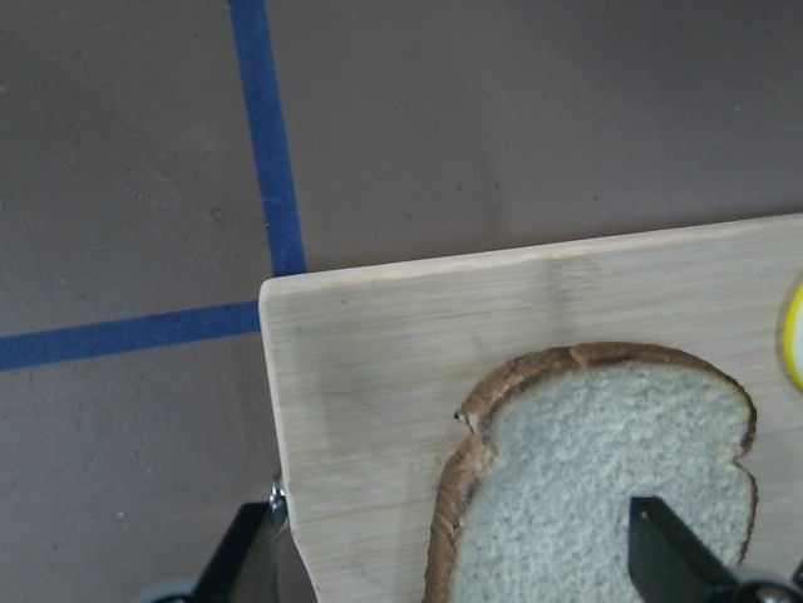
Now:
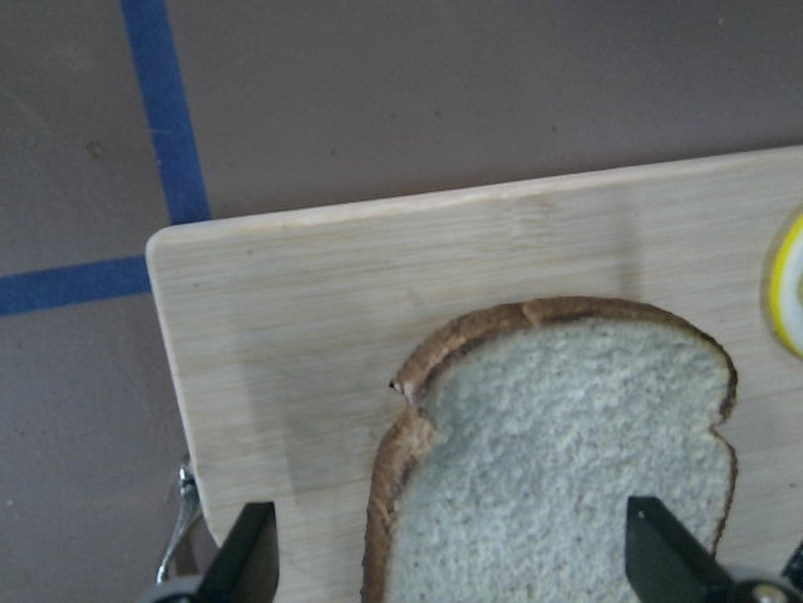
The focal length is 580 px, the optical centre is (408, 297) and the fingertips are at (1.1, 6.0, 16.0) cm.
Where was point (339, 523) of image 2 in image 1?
[406, 538]
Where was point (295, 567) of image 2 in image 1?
[366, 577]
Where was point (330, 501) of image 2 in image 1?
[400, 518]
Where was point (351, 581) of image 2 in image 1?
[415, 591]
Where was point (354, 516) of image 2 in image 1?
[419, 533]
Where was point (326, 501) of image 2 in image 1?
[396, 518]
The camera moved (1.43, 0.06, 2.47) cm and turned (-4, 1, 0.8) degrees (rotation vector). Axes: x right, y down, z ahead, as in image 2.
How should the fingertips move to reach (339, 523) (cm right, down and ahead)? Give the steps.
Same point in image 1: (406, 538)
Lens distortion: small
Corrected for the turn = (406, 538) rotated by (4, -1, -0.8) degrees = (399, 492)
Disparity in x = 399 - 339 = 60 px
Pixels from centre = 399 - 408 = -9 px
Depth = (focal length * move right - pixels from centre * move ahead) / disparity = (580 * 1.43 - (-9) * 2.47) / 60 = (829.4 - (-22.23)) / 60 = 851.63 / 60 = 14.2 cm
Right of the camera = (x - centre x) * depth / focal length = (339 - 408) * 14.2 / 580 = -1.7 cm
Down from the camera = (y - centre y) * depth / focal length = (523 - 297) * 14.2 / 580 = 5.5 cm
From the fingertips = (right, down, depth) - fingertips = (-1.7, 5.5, 14.2) - (1.1, 6.0, 16.0) = (-2.8, -0.5, -1.8) cm
Would closing now pinch that exact spot? maybe
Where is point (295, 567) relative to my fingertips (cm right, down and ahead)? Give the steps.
Same point in image 1: (366, 577)
Lens distortion: small
Corrected for the turn = (366, 577) rotated by (4, -1, -0.8) degrees = (361, 530)
Disparity in x = 361 - 295 = 66 px
Pixels from centre = 361 - 408 = -47 px
Depth = (focal length * move right - pixels from centre * move ahead) / disparity = (580 * 1.43 - (-47) * 2.47) / 66 = (829.4 - (-116.09)) / 66 = 945.49 / 66 = 14.3 cm
Right of the camera = (x - centre x) * depth / focal length = (295 - 408) * 14.3 / 580 = -2.8 cm
Down from the camera = (y - centre y) * depth / focal length = (567 - 297) * 14.3 / 580 = 6.7 cm
From the fingertips = (right, down, depth) - fingertips = (-2.8, 6.7, 14.3) - (1.1, 6.0, 16.0) = (-3.9, 0.7, -1.7) cm
Would closing now pinch that exact spot? maybe
